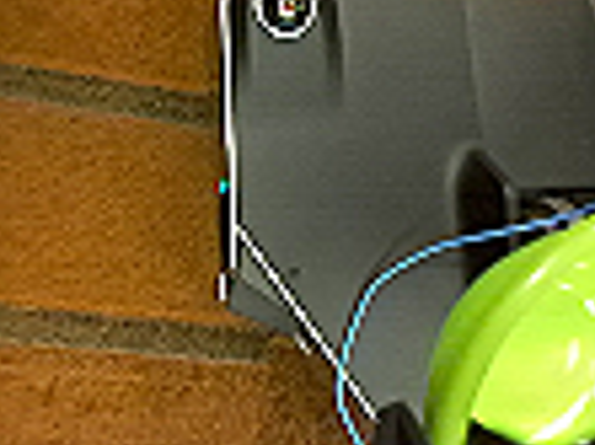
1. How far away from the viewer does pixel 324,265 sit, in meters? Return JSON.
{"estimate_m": 0.409}
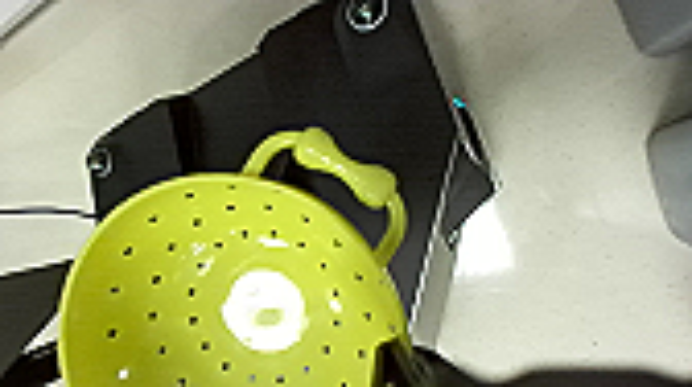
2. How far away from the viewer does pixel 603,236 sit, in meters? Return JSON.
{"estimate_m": 0.626}
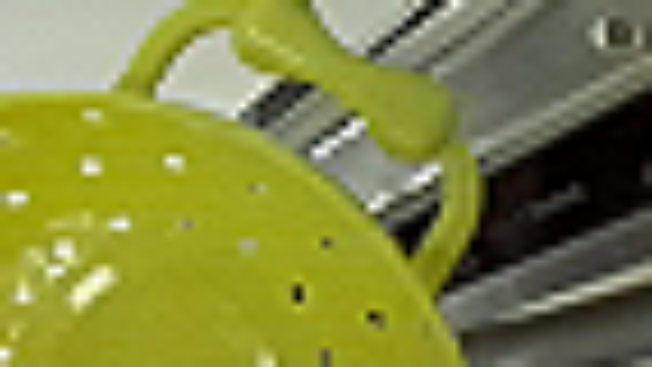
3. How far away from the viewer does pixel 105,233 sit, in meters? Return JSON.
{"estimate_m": 0.195}
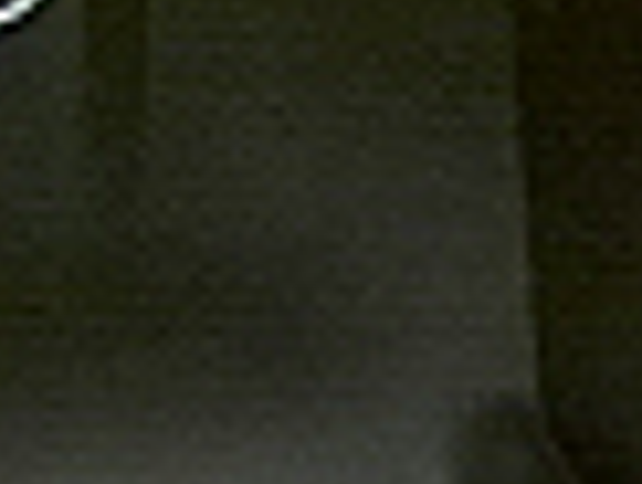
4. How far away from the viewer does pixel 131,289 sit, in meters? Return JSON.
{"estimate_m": 0.273}
